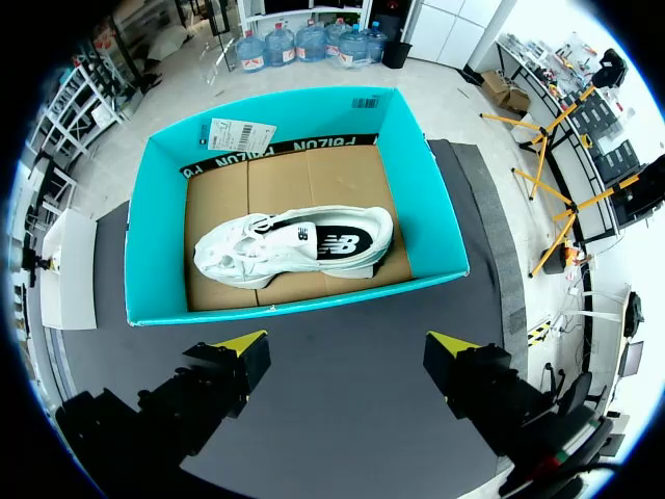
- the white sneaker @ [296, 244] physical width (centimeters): 8
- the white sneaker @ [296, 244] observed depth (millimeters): 254
